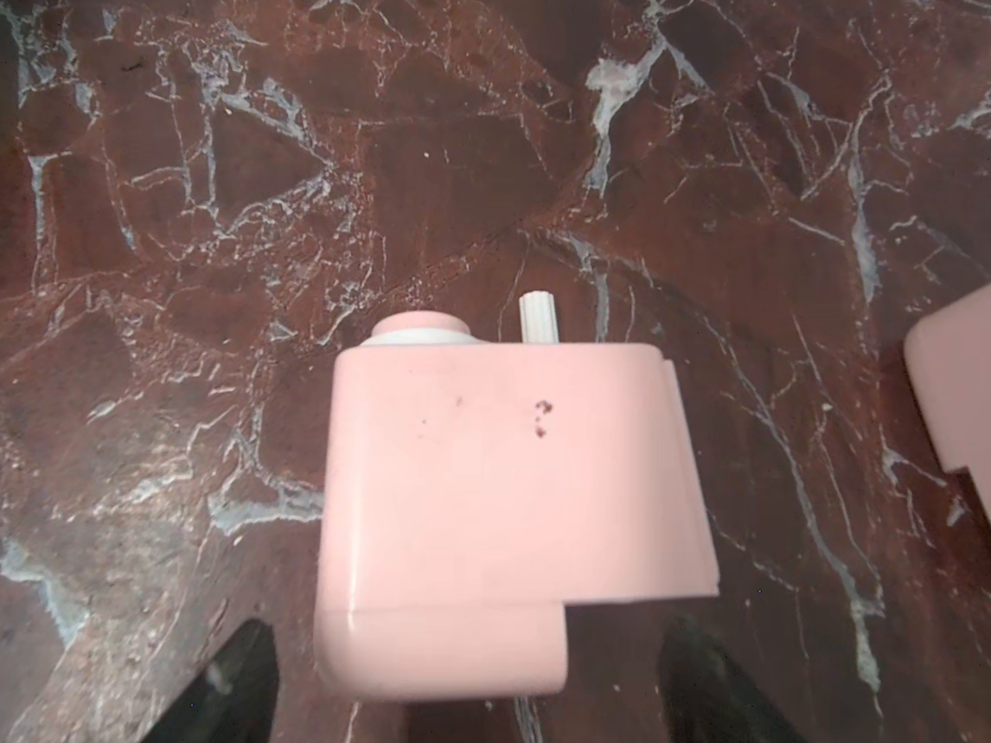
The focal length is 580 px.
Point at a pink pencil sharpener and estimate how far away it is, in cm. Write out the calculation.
Location: (506, 469)
Opposite edges: (324, 501), (708, 523)
Apparent size = √((708 - 324)² + (523 - 501)²) = 385 px
True size ≈ 7.6 cm
Depth = focal length · true size / apparent size = 580 · 7.6 / 385 = 11.4 cm
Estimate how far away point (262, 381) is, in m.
0.175
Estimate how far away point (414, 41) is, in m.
0.238
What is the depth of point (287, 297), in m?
0.186
